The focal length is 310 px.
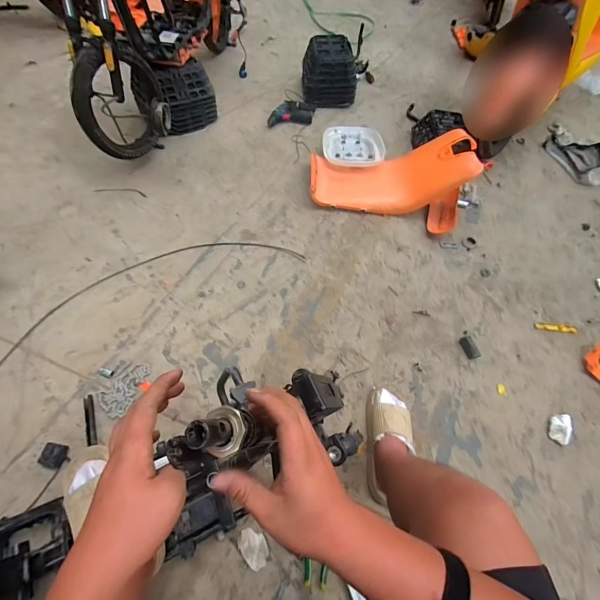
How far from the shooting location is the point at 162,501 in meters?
0.252

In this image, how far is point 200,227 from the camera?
47.16 inches

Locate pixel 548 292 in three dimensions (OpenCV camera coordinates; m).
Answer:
(0.911, -0.029, 1.153)

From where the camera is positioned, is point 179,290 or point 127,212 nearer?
point 179,290

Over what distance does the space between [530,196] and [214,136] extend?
144.2cm

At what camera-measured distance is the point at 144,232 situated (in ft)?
3.833

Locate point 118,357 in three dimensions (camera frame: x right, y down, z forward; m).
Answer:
(-0.535, 0.169, 0.927)

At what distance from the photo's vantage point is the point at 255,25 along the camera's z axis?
2.087 metres

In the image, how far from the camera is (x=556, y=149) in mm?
1499

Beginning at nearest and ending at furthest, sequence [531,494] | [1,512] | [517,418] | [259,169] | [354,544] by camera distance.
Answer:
[354,544], [1,512], [531,494], [517,418], [259,169]

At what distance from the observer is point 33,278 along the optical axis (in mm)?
1029

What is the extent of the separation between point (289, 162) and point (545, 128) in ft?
4.352

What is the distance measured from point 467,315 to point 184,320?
37.25 inches

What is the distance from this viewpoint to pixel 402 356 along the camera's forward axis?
3.276 ft

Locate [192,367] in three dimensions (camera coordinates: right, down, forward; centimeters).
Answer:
(-31.9, 19.9, 93.1)

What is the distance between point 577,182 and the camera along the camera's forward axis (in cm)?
143.4

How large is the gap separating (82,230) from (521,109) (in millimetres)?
1776

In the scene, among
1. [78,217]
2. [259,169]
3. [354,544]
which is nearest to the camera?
[354,544]

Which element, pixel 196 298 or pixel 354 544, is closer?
pixel 354 544

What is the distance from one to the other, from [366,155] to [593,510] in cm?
135.2

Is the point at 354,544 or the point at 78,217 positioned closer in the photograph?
the point at 354,544

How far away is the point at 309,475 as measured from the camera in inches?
10.64

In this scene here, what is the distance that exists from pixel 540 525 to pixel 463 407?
31.0 cm
